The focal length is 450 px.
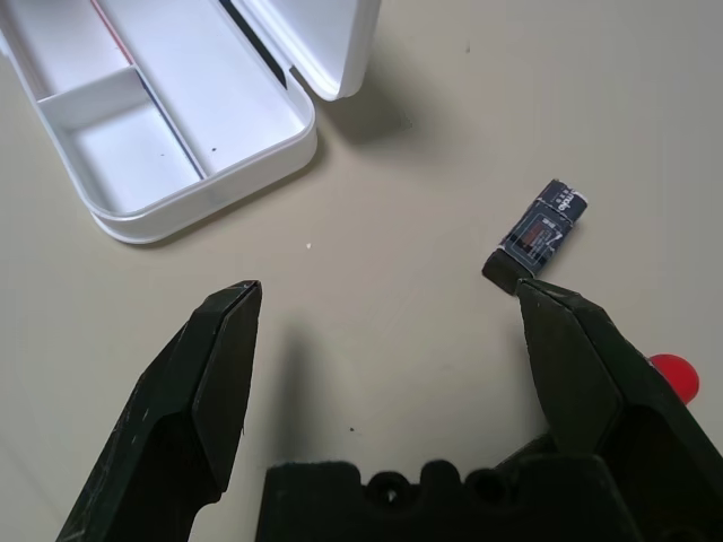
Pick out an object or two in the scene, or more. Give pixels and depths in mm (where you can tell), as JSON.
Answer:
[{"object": "red marker", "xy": [674, 374]}, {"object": "tiny silver-black cylinder", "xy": [539, 237], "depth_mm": 154}]

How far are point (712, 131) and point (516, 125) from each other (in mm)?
83

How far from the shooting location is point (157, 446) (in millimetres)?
71

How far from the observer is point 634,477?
0.08m

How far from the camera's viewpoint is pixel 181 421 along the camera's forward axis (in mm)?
74

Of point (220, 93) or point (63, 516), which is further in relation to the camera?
point (220, 93)

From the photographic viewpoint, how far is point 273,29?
0.18 metres

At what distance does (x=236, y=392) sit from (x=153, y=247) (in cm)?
8.0

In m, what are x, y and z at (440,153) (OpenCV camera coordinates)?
(0.034, -0.047, 0.177)

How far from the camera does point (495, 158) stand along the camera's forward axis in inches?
6.90

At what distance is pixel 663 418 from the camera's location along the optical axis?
0.236 feet

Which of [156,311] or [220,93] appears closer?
[156,311]

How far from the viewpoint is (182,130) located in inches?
6.60

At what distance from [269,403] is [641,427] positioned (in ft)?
0.32

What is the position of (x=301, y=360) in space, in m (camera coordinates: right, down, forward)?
(-0.017, 0.028, 0.142)

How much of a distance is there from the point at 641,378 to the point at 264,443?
10.0 centimetres

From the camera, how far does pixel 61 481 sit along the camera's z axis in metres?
0.13

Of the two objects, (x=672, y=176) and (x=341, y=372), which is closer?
(x=341, y=372)
